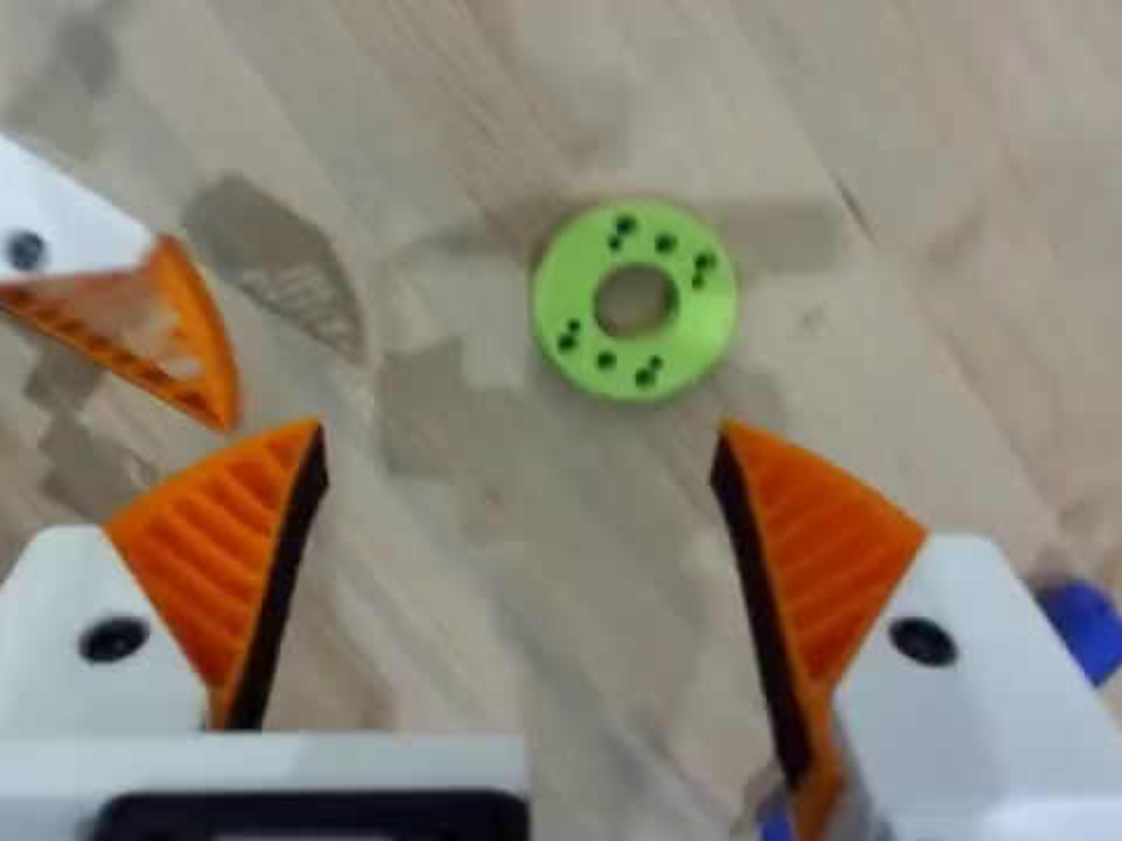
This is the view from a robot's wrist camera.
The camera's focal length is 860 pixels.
Measured across, the green disc at (643, 234) comes to 8.7 cm.
The distance between the lens and the green disc at (643, 234) is 36.6 cm.
